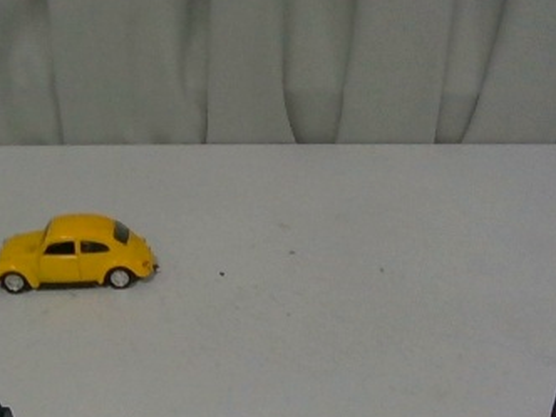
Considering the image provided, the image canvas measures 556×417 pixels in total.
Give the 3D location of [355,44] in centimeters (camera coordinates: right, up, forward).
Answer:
(7.1, 15.3, 65.2)

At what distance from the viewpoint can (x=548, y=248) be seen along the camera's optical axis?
57.0cm

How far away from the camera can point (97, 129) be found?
26.39 inches

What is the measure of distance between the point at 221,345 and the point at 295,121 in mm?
323

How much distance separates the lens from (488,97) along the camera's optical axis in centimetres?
69.1

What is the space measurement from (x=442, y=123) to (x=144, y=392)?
0.456 m

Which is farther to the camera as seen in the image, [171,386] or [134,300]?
[134,300]

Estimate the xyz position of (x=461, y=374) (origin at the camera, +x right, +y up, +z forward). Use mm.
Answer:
(114, -104, 426)

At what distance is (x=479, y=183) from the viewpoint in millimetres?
664

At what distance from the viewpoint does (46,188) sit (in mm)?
628

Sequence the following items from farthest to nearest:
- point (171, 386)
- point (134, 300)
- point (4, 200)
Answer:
point (4, 200) → point (134, 300) → point (171, 386)

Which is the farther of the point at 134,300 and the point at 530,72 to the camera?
the point at 530,72

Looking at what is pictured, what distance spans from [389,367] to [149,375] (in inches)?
5.93

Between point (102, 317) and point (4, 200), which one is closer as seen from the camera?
point (102, 317)

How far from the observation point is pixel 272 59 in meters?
0.650

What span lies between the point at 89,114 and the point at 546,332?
45.5cm

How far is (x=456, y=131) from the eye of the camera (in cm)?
72.5

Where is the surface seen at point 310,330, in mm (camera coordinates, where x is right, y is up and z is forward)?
(21, -83, 453)

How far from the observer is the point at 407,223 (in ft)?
1.922

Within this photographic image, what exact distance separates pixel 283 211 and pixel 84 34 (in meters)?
0.251

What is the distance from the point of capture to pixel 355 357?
1.417 ft

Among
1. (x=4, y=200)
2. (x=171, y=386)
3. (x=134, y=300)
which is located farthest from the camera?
(x=4, y=200)

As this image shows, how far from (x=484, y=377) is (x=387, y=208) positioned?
0.214 meters
